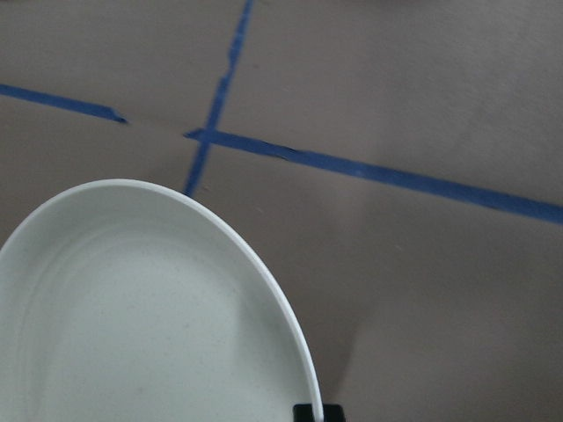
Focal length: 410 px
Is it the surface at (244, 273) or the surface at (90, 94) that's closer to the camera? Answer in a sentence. Measured from the camera, the closer of the surface at (244, 273) and the surface at (90, 94) is the surface at (244, 273).
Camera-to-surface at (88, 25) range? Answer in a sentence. The distance between the lens and the surface at (88, 25) is 34cm.
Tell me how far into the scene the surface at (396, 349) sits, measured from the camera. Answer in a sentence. From the lens, the surface at (396, 349) is about 23cm away.
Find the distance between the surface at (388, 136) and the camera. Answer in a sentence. The picture puts the surface at (388, 136) at a depth of 25cm.
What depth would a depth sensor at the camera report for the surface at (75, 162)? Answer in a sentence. The distance between the lens and the surface at (75, 162) is 32cm.
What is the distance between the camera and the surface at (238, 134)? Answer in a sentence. From where the picture was taken, the surface at (238, 134) is about 28cm away.
